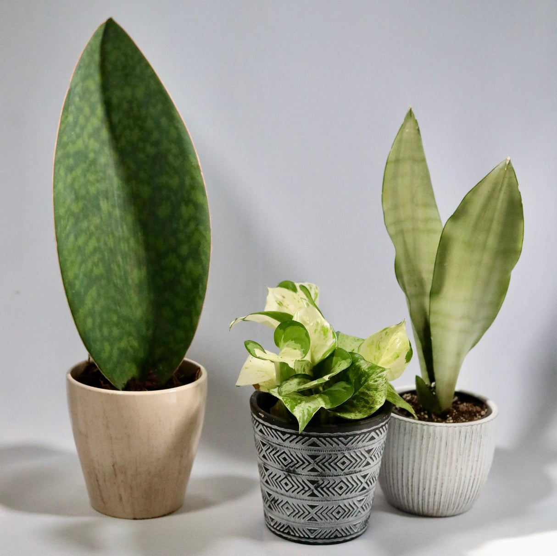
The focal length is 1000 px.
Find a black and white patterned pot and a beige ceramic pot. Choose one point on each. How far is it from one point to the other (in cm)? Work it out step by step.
Black and white patterned pot: at (317, 473), depth ≈ 85.1 cm
Beige ceramic pot: at (137, 443), depth ≈ 88.3 cm
Gap in the image plane ≈ 15.9 cm
Depth gap = 88.3 - 85.1 = 3.2 cm
Distance = √(gap in the image plane² + depth gap²) = √(15.9² + 3.2²) = 16.2 cm
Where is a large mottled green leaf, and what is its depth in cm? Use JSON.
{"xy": [129, 214], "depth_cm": 90.7}
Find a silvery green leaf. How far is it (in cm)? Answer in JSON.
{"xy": [413, 229], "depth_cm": 93.1}
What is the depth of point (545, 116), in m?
1.09
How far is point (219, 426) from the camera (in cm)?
108.6
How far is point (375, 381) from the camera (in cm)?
85.6
